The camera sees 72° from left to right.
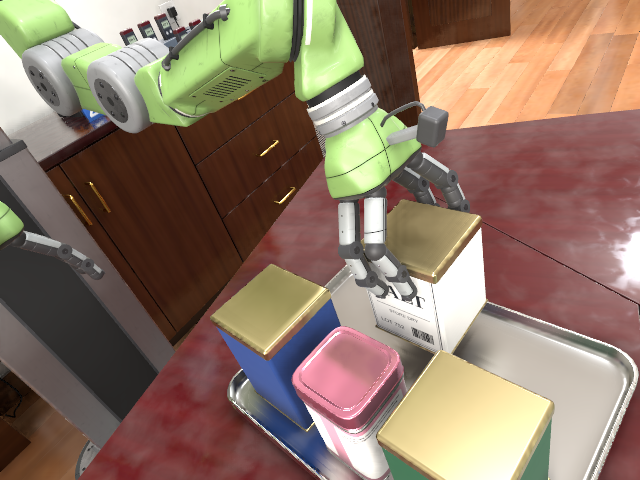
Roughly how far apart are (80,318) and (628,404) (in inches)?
38.58

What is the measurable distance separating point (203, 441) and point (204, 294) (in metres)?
1.302

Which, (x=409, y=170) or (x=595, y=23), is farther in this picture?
(x=595, y=23)

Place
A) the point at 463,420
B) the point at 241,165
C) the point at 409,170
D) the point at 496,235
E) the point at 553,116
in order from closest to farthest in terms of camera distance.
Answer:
the point at 463,420 → the point at 409,170 → the point at 496,235 → the point at 241,165 → the point at 553,116

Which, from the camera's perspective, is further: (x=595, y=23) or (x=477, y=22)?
(x=477, y=22)

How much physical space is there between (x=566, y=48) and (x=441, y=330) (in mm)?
3305

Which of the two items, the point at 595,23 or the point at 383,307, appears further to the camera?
the point at 595,23

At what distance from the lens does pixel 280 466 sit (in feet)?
1.488

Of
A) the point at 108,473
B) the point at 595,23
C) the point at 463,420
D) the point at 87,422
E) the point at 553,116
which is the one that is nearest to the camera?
the point at 463,420

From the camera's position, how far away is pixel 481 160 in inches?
31.38

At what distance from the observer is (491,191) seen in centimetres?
71.8

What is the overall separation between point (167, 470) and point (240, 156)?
1446 mm

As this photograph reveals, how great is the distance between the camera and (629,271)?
52.3 centimetres

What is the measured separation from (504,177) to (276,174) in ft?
4.446

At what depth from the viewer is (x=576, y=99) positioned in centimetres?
242.0

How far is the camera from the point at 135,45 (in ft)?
1.831

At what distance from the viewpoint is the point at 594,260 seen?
0.550 m

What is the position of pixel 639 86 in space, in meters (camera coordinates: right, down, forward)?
(1.691, -0.812, 2.345)

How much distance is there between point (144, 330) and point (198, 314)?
2.440ft

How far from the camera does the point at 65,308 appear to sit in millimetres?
936

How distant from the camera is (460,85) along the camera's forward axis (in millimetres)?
2997

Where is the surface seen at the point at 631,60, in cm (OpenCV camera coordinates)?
(182.9, -105.4, 260.2)

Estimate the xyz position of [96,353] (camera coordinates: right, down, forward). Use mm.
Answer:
(-508, 258, 1008)
